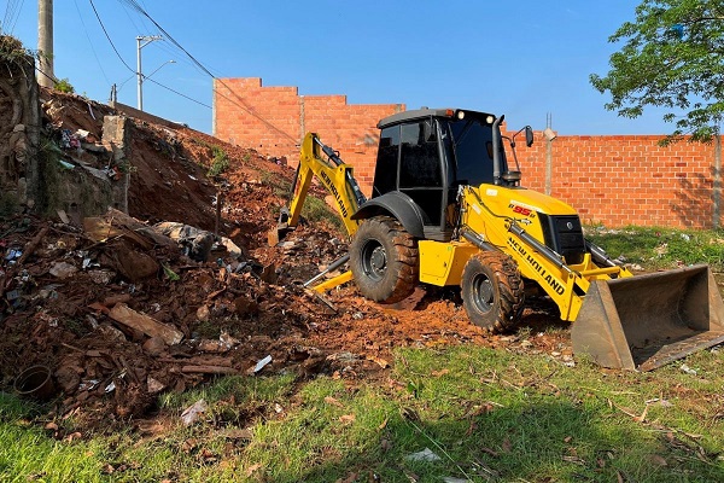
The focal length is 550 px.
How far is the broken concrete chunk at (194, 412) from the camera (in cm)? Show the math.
Endpoints: (182, 423), (206, 402)
Real size ~ 20.6 cm
Apparent size = sqrt((206 - 182)**2 + (423 - 402)**2) = 32 px
Depth = focal length * real size / apparent size = 550 * 20.6 / 32 = 354.1 cm
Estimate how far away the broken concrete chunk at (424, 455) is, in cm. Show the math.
Endpoints: (404, 457), (440, 457)
Real size ~ 20.1 cm
Apparent size = 440 - 404 = 36 px
Depth = focal length * real size / apparent size = 550 * 20.1 / 36 = 307.1 cm
